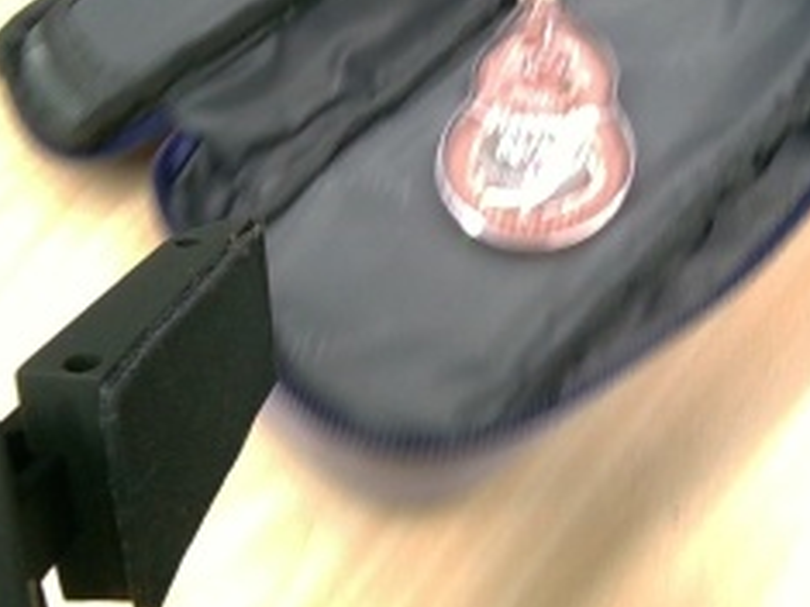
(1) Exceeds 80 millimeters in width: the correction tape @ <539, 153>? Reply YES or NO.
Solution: NO
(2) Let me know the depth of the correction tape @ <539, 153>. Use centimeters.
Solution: 20.9
